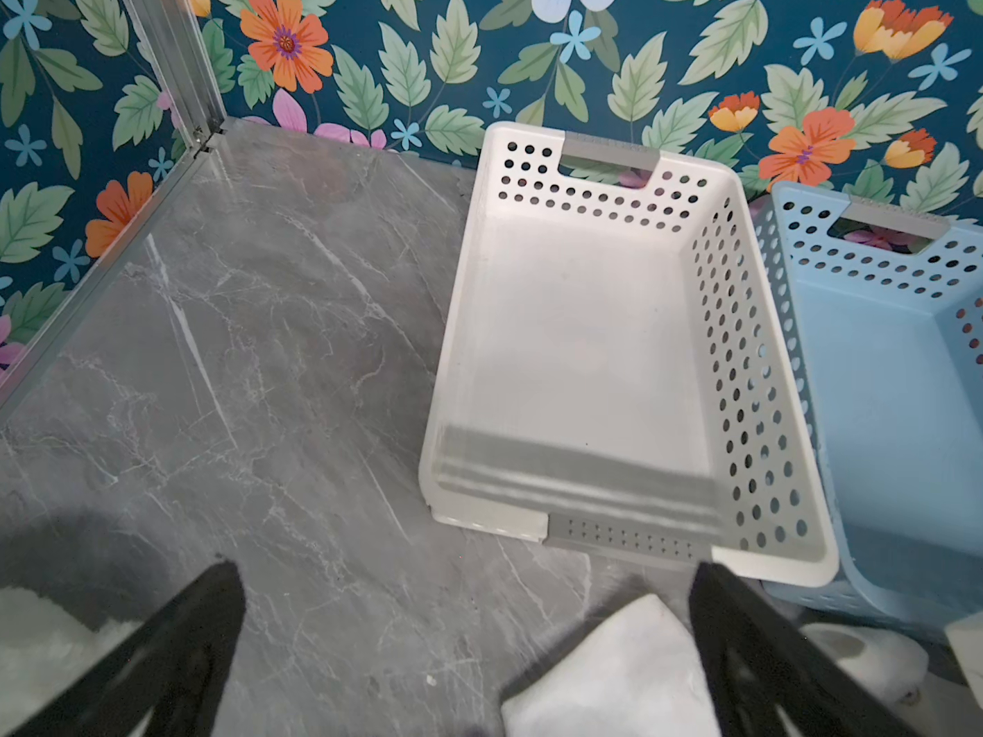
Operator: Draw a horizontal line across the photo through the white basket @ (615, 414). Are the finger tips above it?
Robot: No.
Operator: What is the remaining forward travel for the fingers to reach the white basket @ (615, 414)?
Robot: About 21.2 cm, forward only.
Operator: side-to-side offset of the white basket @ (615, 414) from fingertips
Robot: From here, 10.2 cm right.
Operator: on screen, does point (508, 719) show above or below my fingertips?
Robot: Point (508, 719) appears below the fingertips in the photo.
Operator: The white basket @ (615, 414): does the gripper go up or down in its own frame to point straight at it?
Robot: It's down.
